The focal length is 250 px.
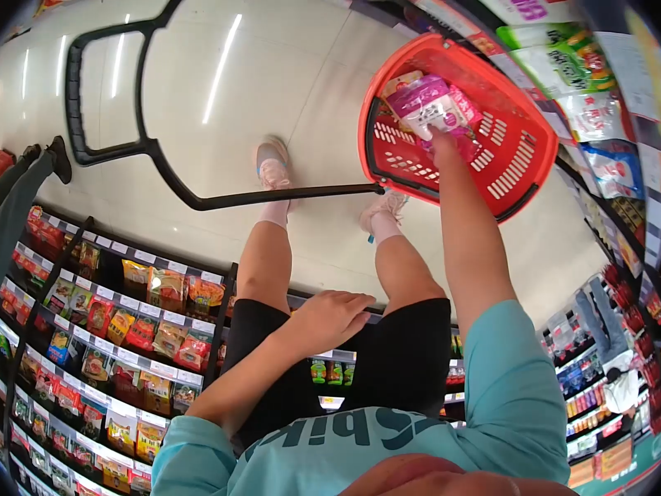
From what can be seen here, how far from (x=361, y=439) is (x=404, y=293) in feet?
1.191

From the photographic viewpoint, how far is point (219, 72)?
96.07 inches

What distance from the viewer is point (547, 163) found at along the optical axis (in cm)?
41.4

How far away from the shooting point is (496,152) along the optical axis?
0.583 m

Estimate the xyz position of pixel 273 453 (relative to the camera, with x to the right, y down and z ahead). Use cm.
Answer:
(-5.8, 20.6, 18.8)

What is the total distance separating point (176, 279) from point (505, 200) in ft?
4.143

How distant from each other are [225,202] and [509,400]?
0.399 meters

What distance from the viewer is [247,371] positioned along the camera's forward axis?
1.040 ft

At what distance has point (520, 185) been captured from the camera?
504 mm

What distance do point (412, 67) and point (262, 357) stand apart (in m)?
0.729

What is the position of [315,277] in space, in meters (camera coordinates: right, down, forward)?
(-0.075, 0.147, 1.286)

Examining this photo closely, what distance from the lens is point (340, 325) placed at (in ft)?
1.131

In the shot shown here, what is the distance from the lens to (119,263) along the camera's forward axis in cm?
91.8

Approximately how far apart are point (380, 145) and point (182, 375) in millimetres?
980

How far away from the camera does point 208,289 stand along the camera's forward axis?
106.2cm

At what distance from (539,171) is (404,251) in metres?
0.434

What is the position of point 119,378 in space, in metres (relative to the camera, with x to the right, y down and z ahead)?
(-0.834, 0.505, 0.634)

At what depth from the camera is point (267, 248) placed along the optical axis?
1.939 feet
